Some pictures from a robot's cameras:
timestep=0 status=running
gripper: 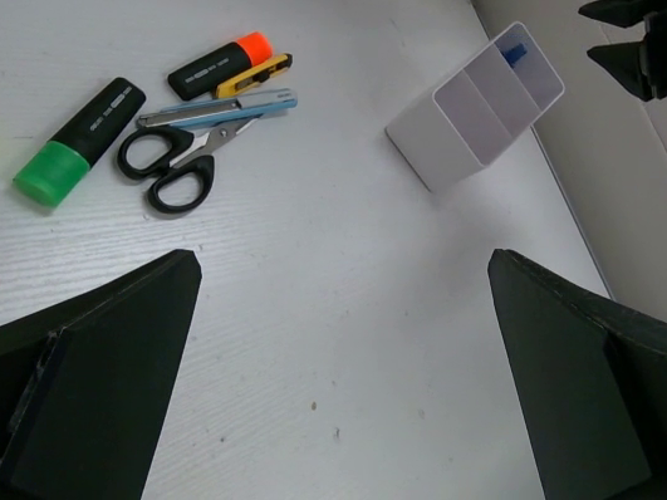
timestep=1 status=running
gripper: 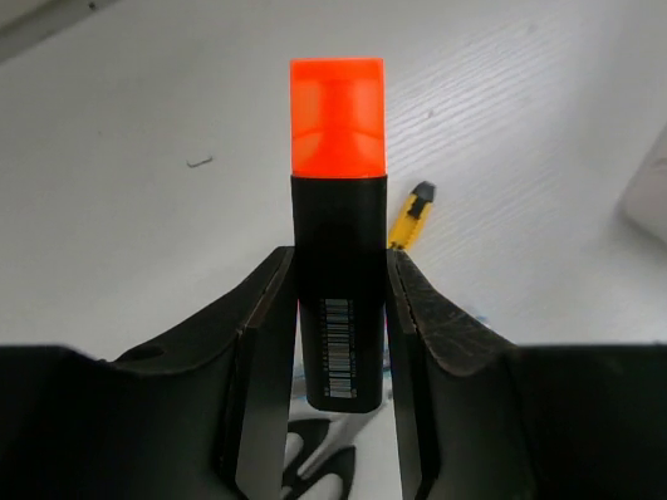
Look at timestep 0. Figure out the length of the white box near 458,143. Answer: close to 197 mm
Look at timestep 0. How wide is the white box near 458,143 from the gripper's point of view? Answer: Approximately 95 mm.
